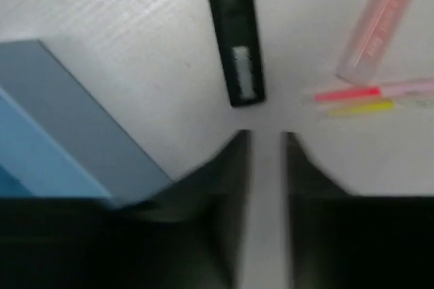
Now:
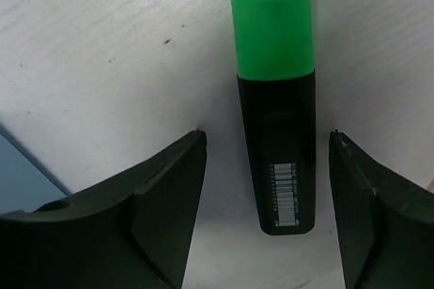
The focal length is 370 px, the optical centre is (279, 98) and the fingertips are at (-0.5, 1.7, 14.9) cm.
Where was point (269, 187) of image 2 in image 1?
[233, 65]
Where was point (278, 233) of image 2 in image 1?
[242, 104]
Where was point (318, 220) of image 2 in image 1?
[269, 100]
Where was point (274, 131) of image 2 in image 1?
[232, 24]
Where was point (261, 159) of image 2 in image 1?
[225, 44]
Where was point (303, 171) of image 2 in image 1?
[254, 52]
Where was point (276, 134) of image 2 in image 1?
[233, 25]
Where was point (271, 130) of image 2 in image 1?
[229, 23]
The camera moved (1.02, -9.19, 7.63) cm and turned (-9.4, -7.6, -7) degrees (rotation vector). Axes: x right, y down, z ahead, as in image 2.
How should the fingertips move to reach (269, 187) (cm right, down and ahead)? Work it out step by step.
In image 1: (233, 65)
Lens distortion: small
Without the rotation = (233, 65) rotated by (9.4, 7.6, 7) degrees = (290, 0)
Shift in y = 0 − 187 = -187 px
Pixels from centre = 0 − 98 = -98 px
Depth = (focal length × move down − pixels from centre × move ahead) / shift = (370 × (-9.19) − (-98) × 7.63) / (-187) = (-3400.3 − (-747.74)) / (-187) = -2652.56 / (-187) = 14.2 cm
Right of the camera = (x − centre x) × depth / focal length = (269 − 279) × 14.2 / 370 = -0.4 cm
Down from the camera = (y − centre y) × depth / focal length = (187 − 98) × 14.2 / 370 = 3.4 cm
Offset = (right, down, depth) − fingertips = (-0.4, 3.4, 14.2) − (-0.5, 1.7, 14.9) = (0.1, 1.7, -0.7) cm
Between the fingers? yes
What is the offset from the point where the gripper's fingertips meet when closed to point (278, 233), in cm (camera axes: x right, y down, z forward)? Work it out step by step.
In image 1: (242, 104)
Lens distortion: small
Without the rotation = (242, 104) rotated by (9.4, 7.6, 7) degrees = (294, 41)
Shift in y = 41 − 233 = -192 px
Pixels from centre = 41 − 98 = -57 px
Depth = (focal length × move down − pixels from centre × move ahead) / shift = (370 × (-9.19) − (-57) × 7.63) / (-192) = (-3400.3 − (-434.91)) / (-192) = -2965.39 / (-192) = 15.4 cm
Right of the camera = (x − centre x) × depth / focal length = (278 − 279) × 15.4 / 370 = 0.0 cm
Down from the camera = (y − centre y) × depth / focal length = (233 − 98) × 15.4 / 370 = 5.6 cm
Offset = (right, down, depth) − fingertips = (0.0, 5.6, 15.4) − (-0.5, 1.7, 14.9) = (0.5, 3.9, 0.5) cm
Between the fingers? no
